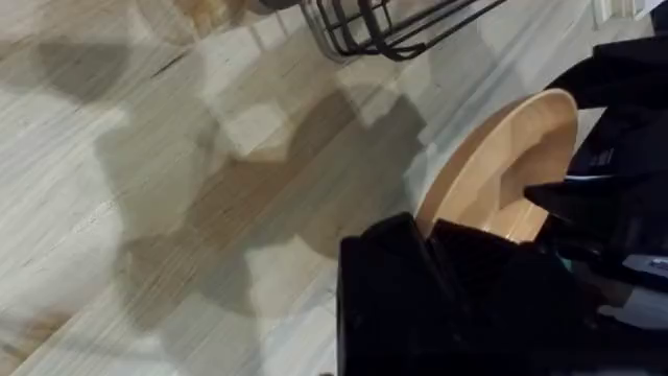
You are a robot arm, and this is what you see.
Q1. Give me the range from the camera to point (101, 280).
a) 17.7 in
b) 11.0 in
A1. b

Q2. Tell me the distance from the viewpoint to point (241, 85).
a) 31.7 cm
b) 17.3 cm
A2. a

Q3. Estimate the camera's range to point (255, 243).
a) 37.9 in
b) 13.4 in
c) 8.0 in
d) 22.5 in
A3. b

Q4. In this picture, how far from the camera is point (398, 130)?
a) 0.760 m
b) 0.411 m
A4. b

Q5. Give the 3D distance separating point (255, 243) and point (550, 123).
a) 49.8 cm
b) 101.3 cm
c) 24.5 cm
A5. c

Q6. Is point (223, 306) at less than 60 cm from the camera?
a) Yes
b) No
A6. a

